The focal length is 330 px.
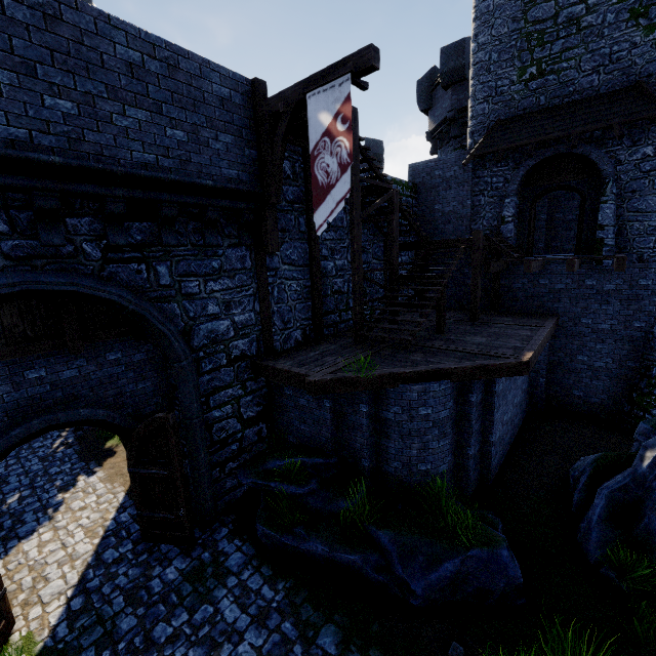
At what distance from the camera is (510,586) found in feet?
19.8

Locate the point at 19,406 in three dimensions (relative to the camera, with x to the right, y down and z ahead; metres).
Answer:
(-5.90, 1.50, 6.29)

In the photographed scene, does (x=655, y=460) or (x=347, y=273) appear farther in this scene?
(x=347, y=273)

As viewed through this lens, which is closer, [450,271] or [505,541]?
[505,541]

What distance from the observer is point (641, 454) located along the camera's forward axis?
23.1ft

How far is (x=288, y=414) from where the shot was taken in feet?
31.2

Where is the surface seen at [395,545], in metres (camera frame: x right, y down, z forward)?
(1.32, 4.29, 6.46)

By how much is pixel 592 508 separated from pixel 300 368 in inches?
285

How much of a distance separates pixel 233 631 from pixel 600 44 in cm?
1943

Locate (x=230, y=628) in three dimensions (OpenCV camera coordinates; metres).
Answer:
(-1.78, 5.49, 5.98)

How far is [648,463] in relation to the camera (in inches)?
268

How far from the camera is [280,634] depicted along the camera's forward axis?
18.8ft

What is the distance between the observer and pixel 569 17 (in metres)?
11.5

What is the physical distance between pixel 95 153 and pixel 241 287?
4.02 meters

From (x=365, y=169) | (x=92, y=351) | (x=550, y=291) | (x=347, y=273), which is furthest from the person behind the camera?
(x=550, y=291)

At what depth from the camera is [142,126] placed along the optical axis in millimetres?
6152

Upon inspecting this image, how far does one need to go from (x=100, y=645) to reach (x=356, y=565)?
488cm

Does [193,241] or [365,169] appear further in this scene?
[365,169]

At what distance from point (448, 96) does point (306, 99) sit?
1594cm

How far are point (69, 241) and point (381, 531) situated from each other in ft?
26.7

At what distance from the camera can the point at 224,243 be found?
824 cm

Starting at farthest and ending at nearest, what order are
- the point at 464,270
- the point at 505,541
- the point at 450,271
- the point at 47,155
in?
1. the point at 464,270
2. the point at 450,271
3. the point at 505,541
4. the point at 47,155

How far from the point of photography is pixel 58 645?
605cm
